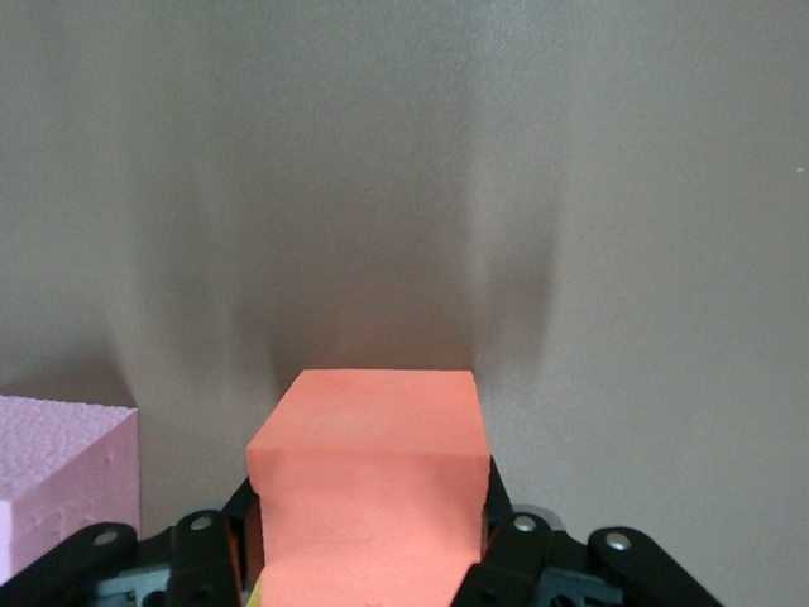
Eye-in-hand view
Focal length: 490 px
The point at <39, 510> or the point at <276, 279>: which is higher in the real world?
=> point at <39, 510>
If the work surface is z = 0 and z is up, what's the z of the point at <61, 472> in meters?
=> 0.040
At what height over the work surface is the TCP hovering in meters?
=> 0.022
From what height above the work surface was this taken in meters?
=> 0.169
